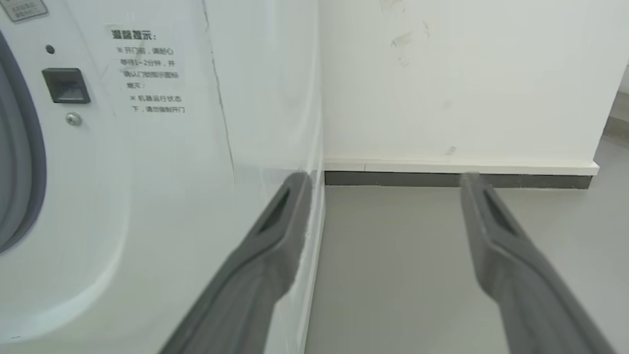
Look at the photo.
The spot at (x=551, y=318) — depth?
2.5 in

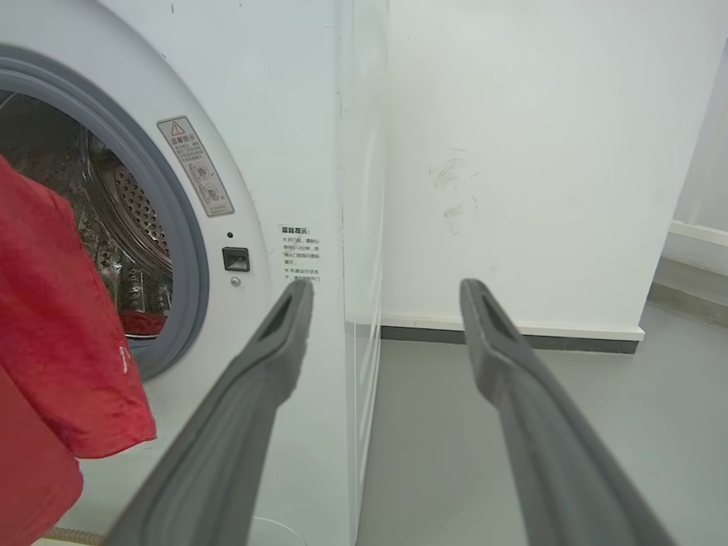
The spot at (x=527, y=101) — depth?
30.3 in

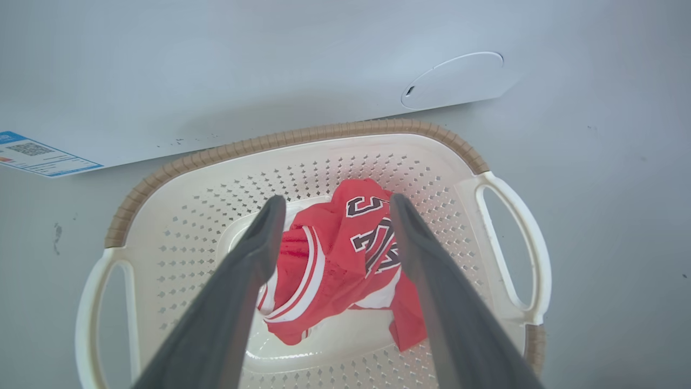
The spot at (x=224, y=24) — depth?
6.8 in

